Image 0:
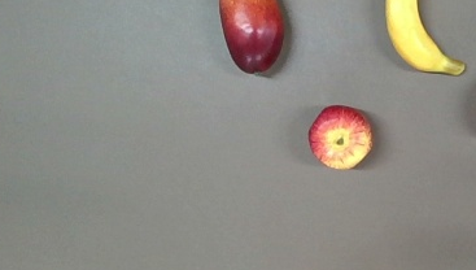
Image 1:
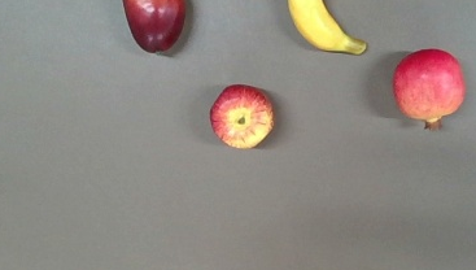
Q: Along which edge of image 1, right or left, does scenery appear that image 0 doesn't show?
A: Right.
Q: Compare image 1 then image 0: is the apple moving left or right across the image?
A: Right.
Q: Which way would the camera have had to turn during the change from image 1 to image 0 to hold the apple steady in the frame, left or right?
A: Right.
